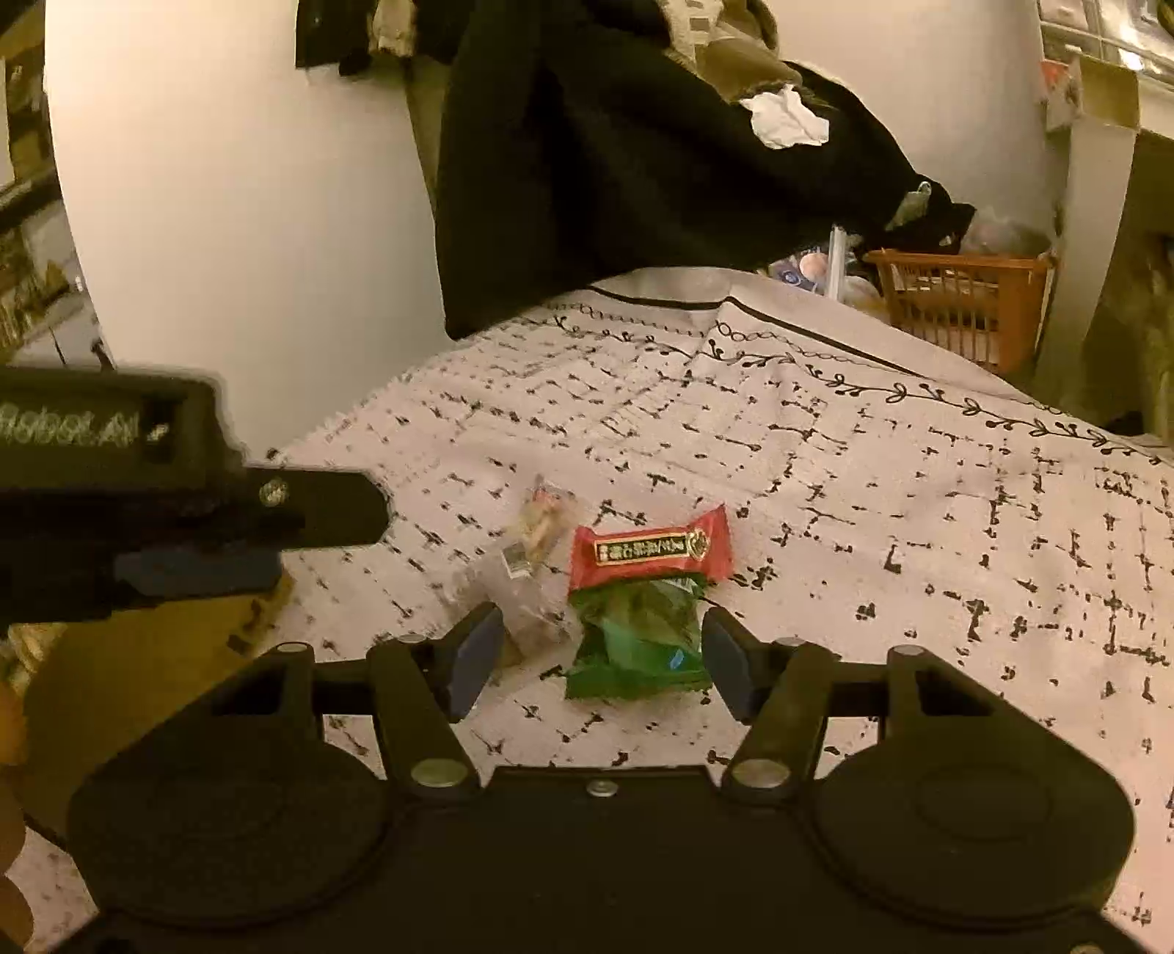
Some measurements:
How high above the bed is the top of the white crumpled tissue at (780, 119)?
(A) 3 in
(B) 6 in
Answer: B
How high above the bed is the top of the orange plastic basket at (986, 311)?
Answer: 2 in
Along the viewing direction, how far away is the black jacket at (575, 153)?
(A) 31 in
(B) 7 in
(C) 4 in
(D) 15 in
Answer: D
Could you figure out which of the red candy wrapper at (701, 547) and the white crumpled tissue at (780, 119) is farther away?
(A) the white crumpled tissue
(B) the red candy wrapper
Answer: A
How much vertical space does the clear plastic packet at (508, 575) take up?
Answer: 1 in
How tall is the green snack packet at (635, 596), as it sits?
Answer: 1 in
